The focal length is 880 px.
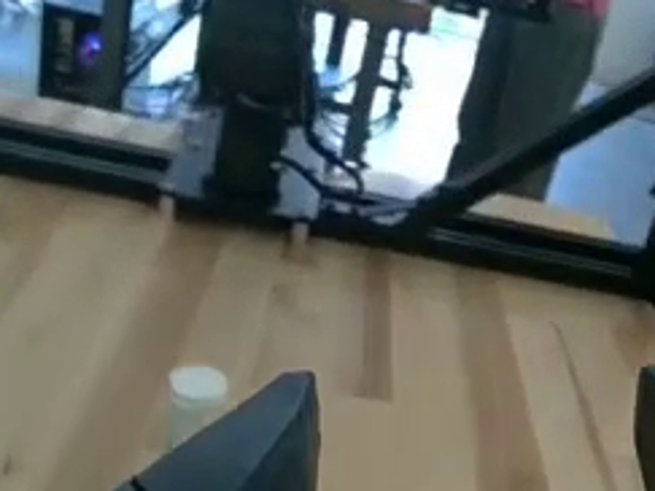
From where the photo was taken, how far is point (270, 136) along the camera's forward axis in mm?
704

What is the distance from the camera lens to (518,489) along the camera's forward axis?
1.577 feet

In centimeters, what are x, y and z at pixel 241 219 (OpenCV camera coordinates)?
(-6.8, -2.1, 71.9)

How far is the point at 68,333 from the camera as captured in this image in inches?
21.15

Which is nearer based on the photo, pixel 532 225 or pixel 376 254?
pixel 376 254

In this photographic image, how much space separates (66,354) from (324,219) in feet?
0.886

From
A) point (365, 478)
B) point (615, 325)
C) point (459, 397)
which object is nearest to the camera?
point (365, 478)

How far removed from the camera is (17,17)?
391.1cm

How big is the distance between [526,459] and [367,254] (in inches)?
9.95

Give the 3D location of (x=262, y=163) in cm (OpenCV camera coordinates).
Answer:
(-5.0, -6.6, 71.1)

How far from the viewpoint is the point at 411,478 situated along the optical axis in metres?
0.474

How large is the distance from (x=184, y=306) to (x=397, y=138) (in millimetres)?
2639

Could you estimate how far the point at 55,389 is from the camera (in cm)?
48.7

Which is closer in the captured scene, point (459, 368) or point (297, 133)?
point (459, 368)

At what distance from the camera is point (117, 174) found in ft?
2.360

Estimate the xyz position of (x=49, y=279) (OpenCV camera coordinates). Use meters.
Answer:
(-0.180, 0.022, 0.587)

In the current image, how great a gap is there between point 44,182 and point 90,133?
11.1cm

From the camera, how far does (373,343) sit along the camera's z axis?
594 mm

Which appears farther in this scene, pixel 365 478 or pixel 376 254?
pixel 376 254

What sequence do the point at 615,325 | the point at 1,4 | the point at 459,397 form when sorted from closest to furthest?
the point at 459,397, the point at 615,325, the point at 1,4

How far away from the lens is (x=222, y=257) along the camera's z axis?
0.662m

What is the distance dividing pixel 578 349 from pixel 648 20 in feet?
13.238

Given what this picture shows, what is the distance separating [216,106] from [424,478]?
16.43 inches
